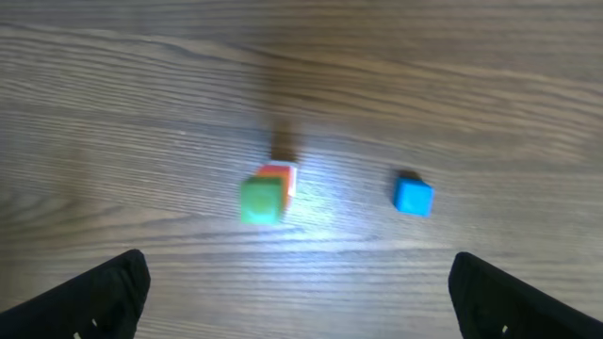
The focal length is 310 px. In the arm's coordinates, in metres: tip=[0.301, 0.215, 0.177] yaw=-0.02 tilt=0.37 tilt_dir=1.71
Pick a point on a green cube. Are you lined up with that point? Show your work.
Green cube: at (261, 200)
Spot straight below the gripper: (315, 179)
Offset right in the image ≈ -0.030 m
Offset up in the image ≈ 0.002 m
Image right, in the arm's axes = (cos(yaw), sin(yaw)) = (cos(-0.02), sin(-0.02)) = (1.000, -0.020)
Image up, in the arm's axes = (-sin(yaw), cos(yaw)) = (0.020, 1.000)
Move = offset right × image right + offset up × image up = -0.030 × (1.000, -0.020) + 0.002 × (0.020, 1.000) = (-0.030, 0.003) m
Goal = tip + move = (0.301, 0.215) + (-0.030, 0.003) = (0.271, 0.218) m
Length of the move = √((-0.030)² + 0.003²) = 0.030 m
Lined up (within 0.02 m)? 0.030 ≥ 0.02, so no
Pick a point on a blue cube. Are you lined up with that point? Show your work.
Blue cube: at (412, 196)
Spot straight below the gripper: (315, 179)
Offset right in the image ≈ 0.083 m
Offset up in the image ≈ -0.007 m
Image right, in the arm's axes = (cos(yaw), sin(yaw)) = (cos(-0.02), sin(-0.02)) = (1.000, -0.020)
Image up, in the arm's axes = (-sin(yaw), cos(yaw)) = (0.020, 1.000)
Move = offset right × image right + offset up × image up = 0.083 × (1.000, -0.020) + (-0.007) × (0.020, 1.000) = (0.083, -0.009) m
Goal = tip + move = (0.301, 0.215) + (0.083, -0.009) = (0.384, 0.206) m
Length of the move = √(0.083² + (-0.009)²) = 0.083 m
Lined up (within 0.02 m)? 0.083 ≥ 0.02, so no
